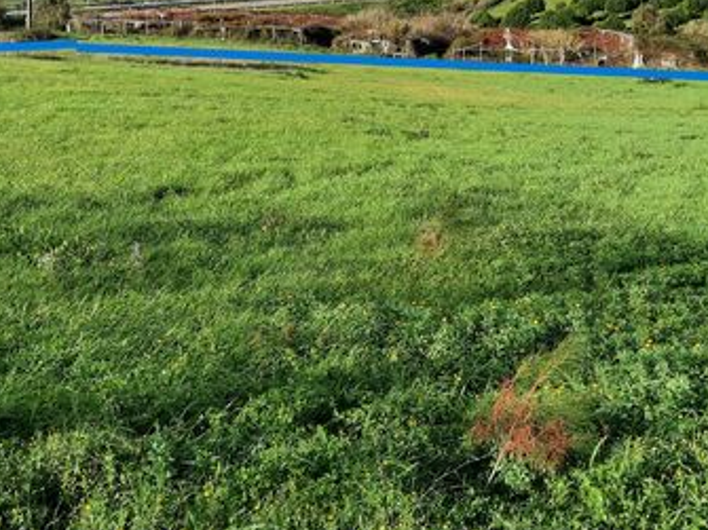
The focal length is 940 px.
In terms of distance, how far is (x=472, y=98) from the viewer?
2313 centimetres

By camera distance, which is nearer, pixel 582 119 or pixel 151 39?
pixel 582 119

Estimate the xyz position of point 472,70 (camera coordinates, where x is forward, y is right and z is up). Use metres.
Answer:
(32.84, 4.26, 7.01)

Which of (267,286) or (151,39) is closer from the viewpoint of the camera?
(267,286)

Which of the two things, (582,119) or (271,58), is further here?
(271,58)

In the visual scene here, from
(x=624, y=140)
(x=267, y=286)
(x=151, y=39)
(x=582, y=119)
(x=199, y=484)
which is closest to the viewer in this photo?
(x=199, y=484)

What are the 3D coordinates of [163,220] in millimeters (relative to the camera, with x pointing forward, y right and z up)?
(8577, -1715, 425)

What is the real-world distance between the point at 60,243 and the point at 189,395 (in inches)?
129

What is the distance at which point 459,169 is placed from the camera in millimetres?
11890

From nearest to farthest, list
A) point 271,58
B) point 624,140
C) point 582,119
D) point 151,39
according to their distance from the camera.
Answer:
point 624,140
point 582,119
point 271,58
point 151,39

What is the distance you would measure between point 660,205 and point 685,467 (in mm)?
6382

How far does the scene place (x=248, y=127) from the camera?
559 inches

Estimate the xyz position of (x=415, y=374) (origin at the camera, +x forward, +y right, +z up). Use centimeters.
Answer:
(540, 35, -60)

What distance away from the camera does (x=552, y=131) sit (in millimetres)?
16375

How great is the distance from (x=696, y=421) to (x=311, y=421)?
1.96 meters

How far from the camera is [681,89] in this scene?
2854 cm

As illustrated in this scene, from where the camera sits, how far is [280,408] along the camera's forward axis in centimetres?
478

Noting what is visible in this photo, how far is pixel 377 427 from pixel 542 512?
97cm

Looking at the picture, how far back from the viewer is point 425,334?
6010mm

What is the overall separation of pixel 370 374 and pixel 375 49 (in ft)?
111

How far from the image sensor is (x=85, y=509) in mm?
3824

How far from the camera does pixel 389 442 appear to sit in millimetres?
4495

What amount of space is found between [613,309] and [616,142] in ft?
29.8
